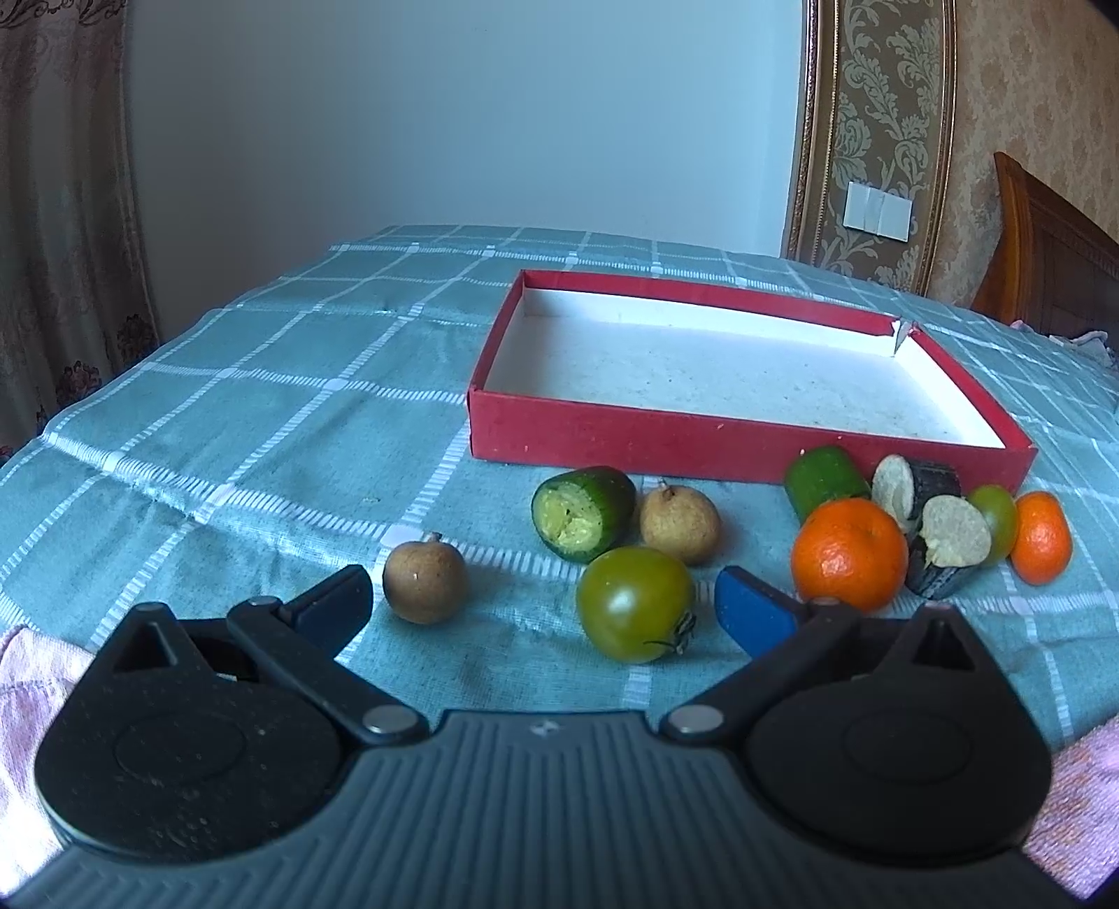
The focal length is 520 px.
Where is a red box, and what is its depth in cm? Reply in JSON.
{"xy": [658, 377], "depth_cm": 29.5}
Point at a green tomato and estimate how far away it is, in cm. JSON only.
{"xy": [635, 591], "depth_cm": 13.4}
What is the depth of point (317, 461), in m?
0.221
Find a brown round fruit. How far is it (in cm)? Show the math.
Pixel: (425, 582)
Edge pixels: (413, 541), (438, 622)
Apparent size = √((438 − 413)² + (622 − 541)²) = 85 px
True size ≈ 2.5 cm
Depth = focal length × true size ÷ apparent size = 520 × 2.5 ÷ 85 = 15.3 cm
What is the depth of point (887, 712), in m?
0.052
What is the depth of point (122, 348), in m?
0.783
